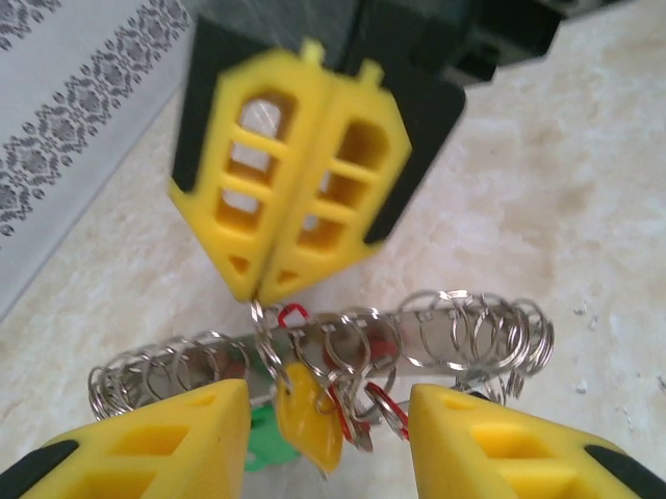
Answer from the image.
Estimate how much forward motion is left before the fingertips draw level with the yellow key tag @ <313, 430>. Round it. It's 0.01 metres.
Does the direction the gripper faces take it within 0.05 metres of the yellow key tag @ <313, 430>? yes
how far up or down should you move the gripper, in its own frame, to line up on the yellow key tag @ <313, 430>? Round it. The gripper should go 0.02 metres down.
